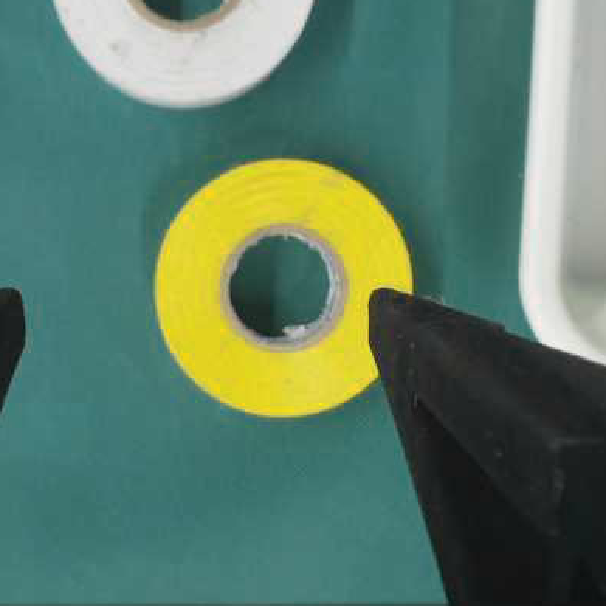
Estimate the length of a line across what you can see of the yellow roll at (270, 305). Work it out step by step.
Real span: about 7.2 cm
Edges: (229, 403), (328, 168)
Span in pixels = sqrt((328 - 229)^2 + (403 - 168)^2) = 255 px
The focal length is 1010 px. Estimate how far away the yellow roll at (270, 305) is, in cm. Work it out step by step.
Depth = focal length * real span / span in pixels = 1010 * 7.2 / 255 = 28.5 cm
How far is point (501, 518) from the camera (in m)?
0.120
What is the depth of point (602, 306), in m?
0.296
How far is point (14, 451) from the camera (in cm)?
29.8
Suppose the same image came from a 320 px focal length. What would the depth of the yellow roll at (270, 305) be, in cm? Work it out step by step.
Depth = focal length * real span / span in pixels = 320 * 7.2 / 255 = 9.0 cm
